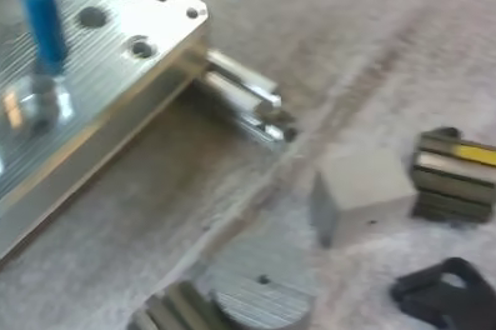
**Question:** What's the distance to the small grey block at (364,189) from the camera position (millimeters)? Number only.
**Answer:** 362

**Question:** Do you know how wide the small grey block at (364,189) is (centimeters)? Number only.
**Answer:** 5.0

